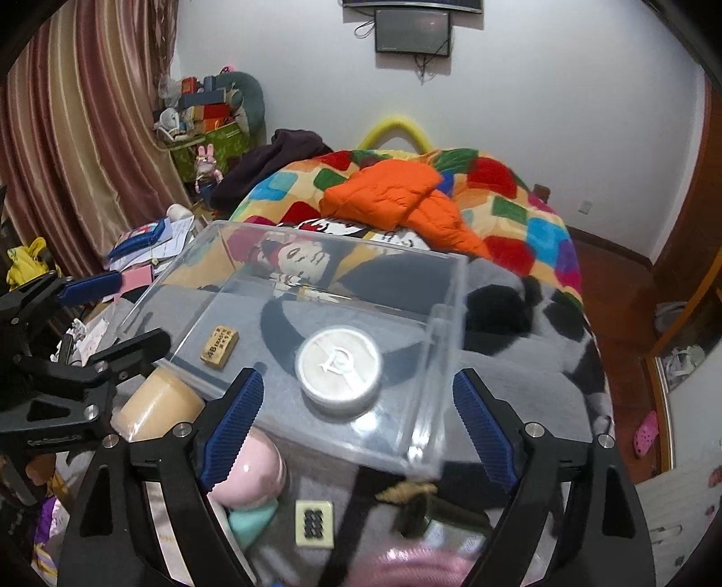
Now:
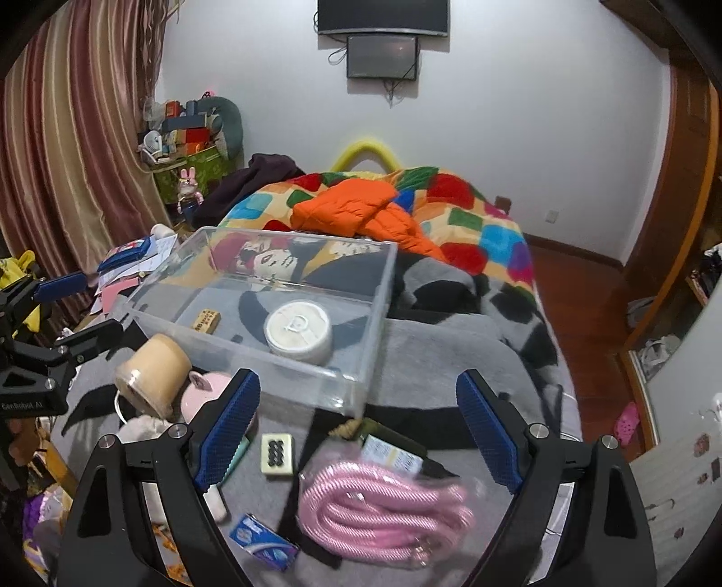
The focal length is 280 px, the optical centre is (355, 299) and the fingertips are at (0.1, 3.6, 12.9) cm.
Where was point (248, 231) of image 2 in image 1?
[271, 217]
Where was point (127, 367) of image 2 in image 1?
[123, 418]
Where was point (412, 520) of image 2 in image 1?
out of view
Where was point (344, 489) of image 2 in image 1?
[401, 580]
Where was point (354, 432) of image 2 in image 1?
[407, 499]
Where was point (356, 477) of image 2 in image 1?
[415, 568]
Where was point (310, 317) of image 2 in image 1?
[355, 351]
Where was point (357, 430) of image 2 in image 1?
[412, 500]
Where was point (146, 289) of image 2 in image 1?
[153, 293]
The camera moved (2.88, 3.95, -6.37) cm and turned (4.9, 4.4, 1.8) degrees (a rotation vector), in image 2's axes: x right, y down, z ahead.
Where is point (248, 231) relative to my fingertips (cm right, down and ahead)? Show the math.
Match in image 1: (271, 217)
Lens distortion: too large to triangulate
Depth by eye: about 30.9 cm
Right of the camera: about -12.8 cm
Down from the camera: about -8.2 cm
Offset = (right, down, depth) - fingertips = (-12.8, -8.2, 30.9) - (0.1, 3.6, 12.9) = (-12.9, -11.8, 18.0) cm
Would closing now pinch that exact spot? no
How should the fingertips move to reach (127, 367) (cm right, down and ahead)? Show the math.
Match in image 1: (123, 418)
Lens distortion: too large to triangulate
Depth by eye: about 17.2 cm
Right of the camera: about -19.3 cm
Down from the camera: about 5.7 cm
Offset = (right, down, depth) - fingertips = (-19.3, 5.7, 17.2) - (0.1, 3.6, 12.9) = (-19.4, 2.1, 4.3) cm
Would closing now pinch that exact spot? no
